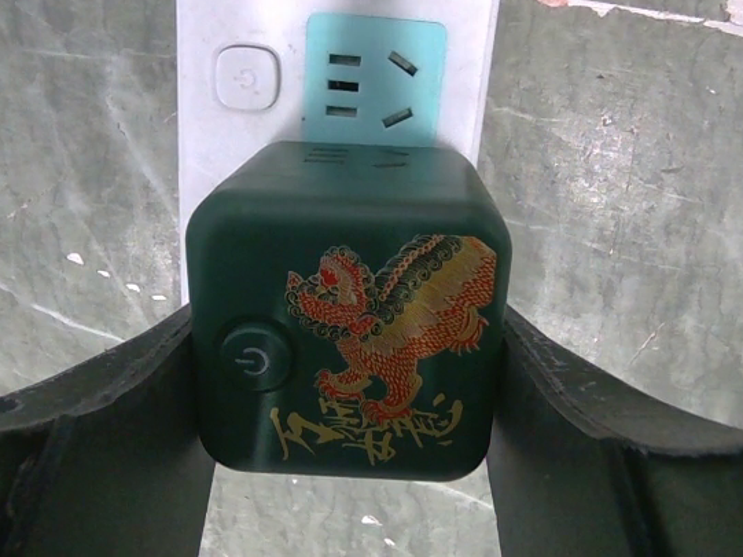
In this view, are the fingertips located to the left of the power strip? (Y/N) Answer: N.
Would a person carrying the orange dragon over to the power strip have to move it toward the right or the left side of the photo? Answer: Left.
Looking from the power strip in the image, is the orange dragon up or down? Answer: Down.
